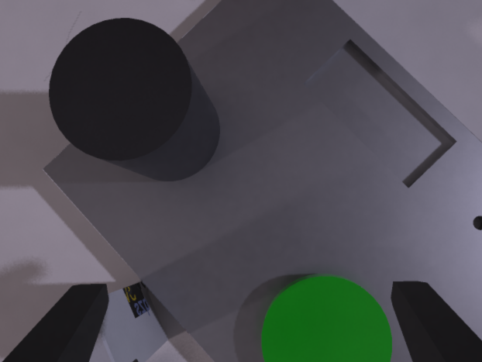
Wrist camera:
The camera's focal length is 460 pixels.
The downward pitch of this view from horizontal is 82°.
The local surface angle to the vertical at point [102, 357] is 90°.
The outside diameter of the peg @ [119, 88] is 0.05 metres.
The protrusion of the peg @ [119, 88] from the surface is 0.07 metres.
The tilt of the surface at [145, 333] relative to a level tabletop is 90°.
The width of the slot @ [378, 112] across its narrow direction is 0.03 metres.
